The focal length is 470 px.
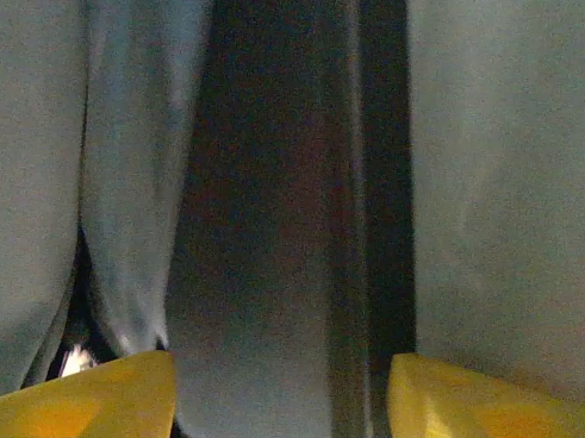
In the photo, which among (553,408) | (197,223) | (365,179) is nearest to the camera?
(553,408)

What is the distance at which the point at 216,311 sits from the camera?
13.4 centimetres

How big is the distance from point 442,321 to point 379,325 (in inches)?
0.49

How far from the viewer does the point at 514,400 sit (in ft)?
0.240

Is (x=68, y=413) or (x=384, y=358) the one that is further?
(x=384, y=358)

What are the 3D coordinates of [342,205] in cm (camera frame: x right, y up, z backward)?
(1.0, 0.3, -9.5)

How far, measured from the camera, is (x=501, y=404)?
0.073m

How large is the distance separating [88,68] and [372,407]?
0.141 metres

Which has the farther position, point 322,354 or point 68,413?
point 322,354

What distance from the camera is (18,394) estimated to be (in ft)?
0.233

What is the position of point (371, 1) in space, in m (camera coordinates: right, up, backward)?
(0.015, 0.041, -0.088)

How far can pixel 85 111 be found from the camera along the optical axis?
16.3cm

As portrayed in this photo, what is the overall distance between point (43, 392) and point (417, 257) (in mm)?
72

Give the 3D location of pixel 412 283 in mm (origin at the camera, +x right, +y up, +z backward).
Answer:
(25, -13, -98)

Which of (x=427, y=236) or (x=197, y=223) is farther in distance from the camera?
(x=197, y=223)

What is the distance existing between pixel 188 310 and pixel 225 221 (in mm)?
38

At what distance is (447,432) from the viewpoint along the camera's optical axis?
6.6cm

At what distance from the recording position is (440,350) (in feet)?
0.317

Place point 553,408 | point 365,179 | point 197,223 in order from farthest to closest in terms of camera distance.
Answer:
1. point 197,223
2. point 365,179
3. point 553,408

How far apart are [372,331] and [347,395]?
1.6 centimetres

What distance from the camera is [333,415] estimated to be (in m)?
0.106

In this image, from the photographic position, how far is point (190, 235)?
0.137 m

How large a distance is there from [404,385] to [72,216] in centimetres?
13.4
